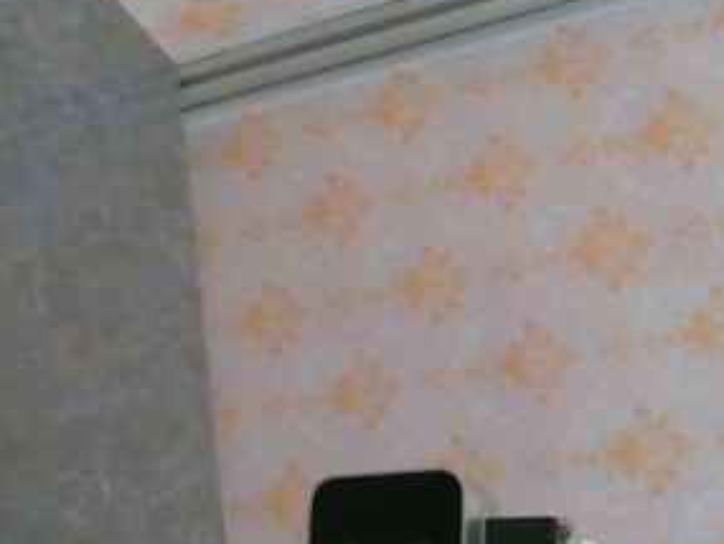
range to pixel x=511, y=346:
716 mm
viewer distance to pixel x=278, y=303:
767 mm
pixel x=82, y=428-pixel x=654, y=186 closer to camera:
Pixel x=82, y=428
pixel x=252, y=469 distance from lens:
734 mm
